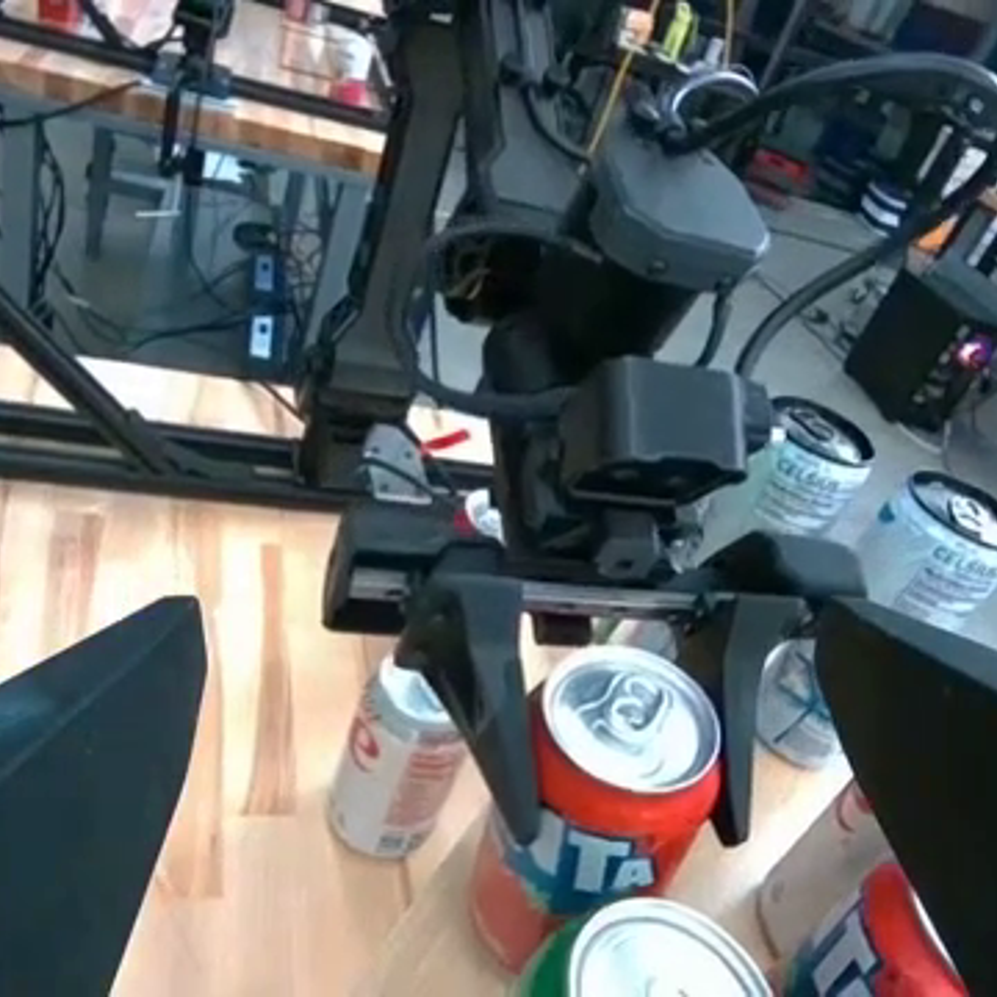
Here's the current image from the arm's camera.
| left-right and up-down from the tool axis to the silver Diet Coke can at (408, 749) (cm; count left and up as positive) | (3, -22) |
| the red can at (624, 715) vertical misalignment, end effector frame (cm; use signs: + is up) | -11 |
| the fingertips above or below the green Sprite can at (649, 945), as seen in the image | above |
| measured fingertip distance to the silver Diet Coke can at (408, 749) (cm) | 36 |
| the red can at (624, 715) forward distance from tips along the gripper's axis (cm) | 14 |
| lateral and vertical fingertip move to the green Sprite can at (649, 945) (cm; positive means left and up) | (-4, -13) |
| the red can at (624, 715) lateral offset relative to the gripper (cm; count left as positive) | -4 |
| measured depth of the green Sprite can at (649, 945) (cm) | 22 |
